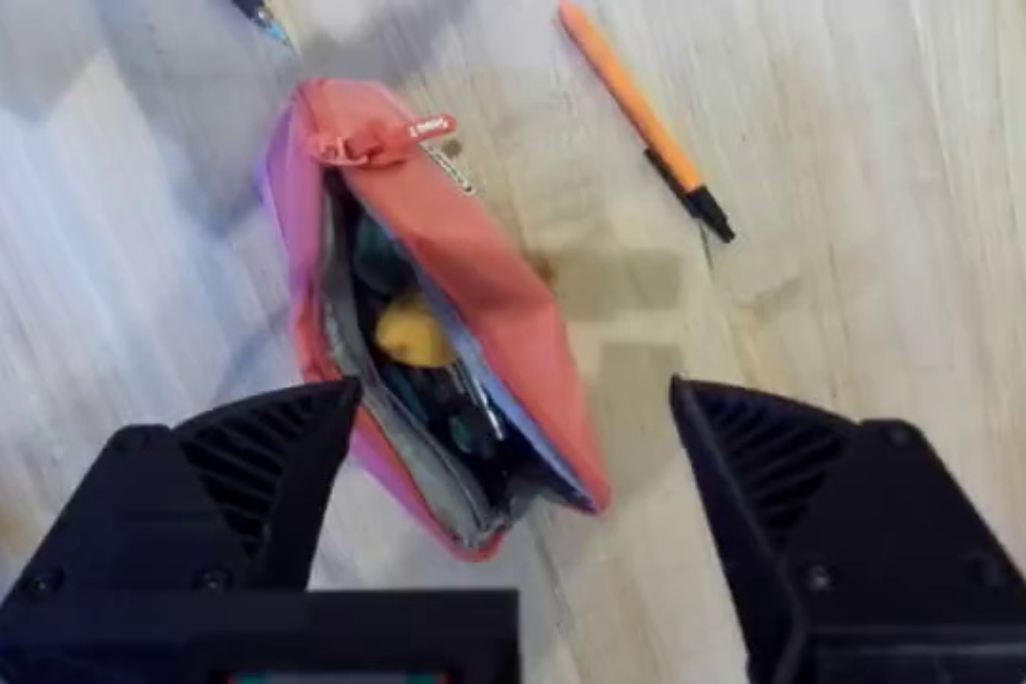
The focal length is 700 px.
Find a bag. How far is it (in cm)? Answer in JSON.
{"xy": [474, 443], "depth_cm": 34.0}
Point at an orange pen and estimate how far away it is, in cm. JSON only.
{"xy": [664, 152], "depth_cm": 35.0}
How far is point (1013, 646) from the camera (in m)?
0.105
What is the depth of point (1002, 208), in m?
0.380
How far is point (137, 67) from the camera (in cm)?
32.7
